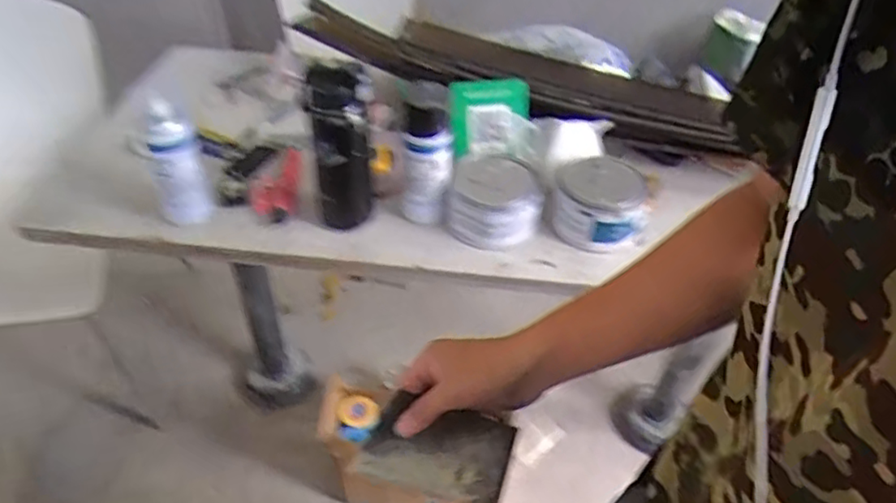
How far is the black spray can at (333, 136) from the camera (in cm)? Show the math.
Endpoints: (333, 63), (342, 231)
Real size ≈ 23.1 cm
Size in pixels = √((342 - 333)² + (231 - 63)²) = 168 px
Focal length ≈ 640 px
Depth = focal length · real size / size in pixels = 640 · 23.1 / 168 = 88.0 cm
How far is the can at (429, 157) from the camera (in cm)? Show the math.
Endpoints: (428, 107), (425, 224)
Real size ≈ 16.7 cm
Size in pixels = √((428 - 425)² + (224 - 107)²) = 117 px
Depth = focal length · real size / size in pixels = 640 · 16.7 / 117 = 91.4 cm
